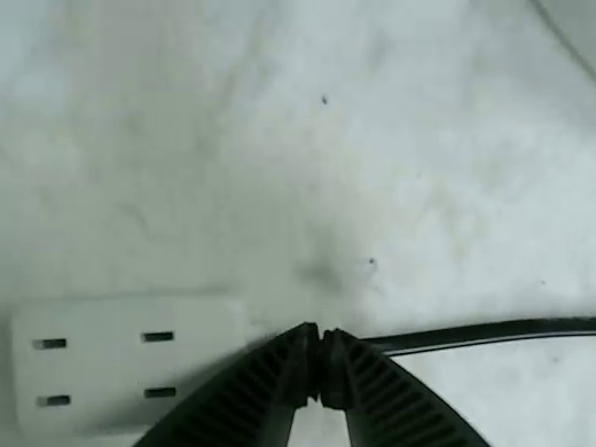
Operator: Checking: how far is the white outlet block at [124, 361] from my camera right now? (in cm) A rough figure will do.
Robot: 13 cm or so.
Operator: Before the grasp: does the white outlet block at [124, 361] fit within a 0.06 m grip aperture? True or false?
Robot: true
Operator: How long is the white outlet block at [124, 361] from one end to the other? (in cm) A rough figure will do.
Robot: Around 5 cm, longest side.
